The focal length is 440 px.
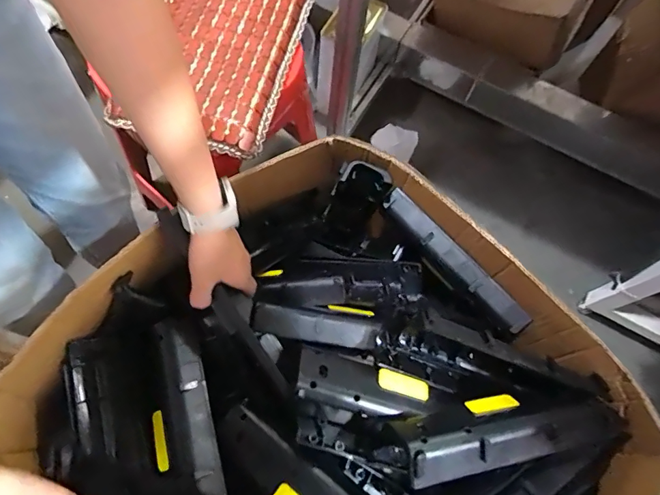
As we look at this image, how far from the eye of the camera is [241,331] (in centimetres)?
48.0

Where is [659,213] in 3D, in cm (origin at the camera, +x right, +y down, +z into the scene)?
(77.0, -8.0, 105.5)

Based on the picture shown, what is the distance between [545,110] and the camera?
1103 millimetres

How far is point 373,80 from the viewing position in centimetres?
120.0

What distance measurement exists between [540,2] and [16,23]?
1178mm

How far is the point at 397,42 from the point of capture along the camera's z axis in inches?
45.43

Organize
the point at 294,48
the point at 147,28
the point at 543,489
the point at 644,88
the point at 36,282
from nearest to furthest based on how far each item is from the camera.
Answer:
the point at 147,28
the point at 543,489
the point at 36,282
the point at 294,48
the point at 644,88

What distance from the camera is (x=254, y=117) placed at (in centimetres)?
61.2

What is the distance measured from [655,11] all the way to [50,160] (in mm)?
1244

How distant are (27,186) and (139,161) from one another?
50.8 centimetres

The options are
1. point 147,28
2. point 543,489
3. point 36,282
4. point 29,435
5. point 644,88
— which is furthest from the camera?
point 644,88

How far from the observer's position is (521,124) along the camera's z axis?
3.766 feet

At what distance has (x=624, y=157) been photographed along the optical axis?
1087 mm

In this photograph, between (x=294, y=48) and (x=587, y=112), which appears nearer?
(x=294, y=48)

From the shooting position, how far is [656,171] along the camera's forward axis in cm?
104.6

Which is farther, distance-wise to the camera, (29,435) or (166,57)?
(29,435)

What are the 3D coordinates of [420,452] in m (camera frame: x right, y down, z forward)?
(0.083, 0.188, 0.409)

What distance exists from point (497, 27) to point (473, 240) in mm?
851

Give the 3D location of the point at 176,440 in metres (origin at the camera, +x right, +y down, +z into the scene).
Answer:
(-0.162, 0.203, 0.461)

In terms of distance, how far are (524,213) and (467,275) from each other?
0.780 metres

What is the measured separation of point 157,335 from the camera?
502 millimetres

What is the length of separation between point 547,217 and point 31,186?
118.3cm

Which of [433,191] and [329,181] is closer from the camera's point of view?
[433,191]
